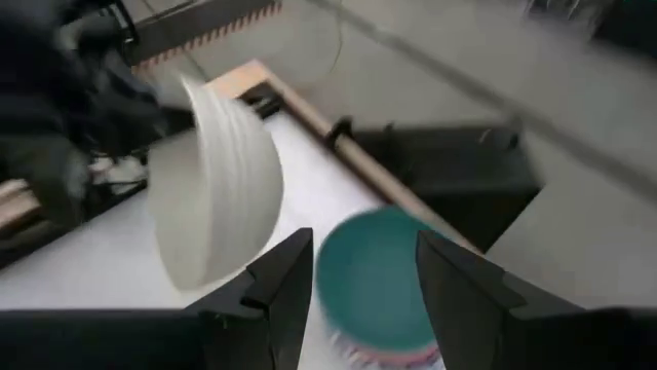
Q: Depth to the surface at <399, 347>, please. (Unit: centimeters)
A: Estimated at 32.7 centimeters.
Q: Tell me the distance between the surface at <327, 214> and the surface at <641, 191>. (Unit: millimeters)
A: Best guess: 1660 millimeters.
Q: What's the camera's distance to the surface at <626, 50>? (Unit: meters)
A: Somewhere near 1.976 meters.
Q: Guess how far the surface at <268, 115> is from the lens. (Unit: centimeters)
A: It's roughly 68.0 centimeters from the lens.
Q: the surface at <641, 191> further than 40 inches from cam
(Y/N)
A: Y
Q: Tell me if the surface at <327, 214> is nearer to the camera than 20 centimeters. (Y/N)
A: N
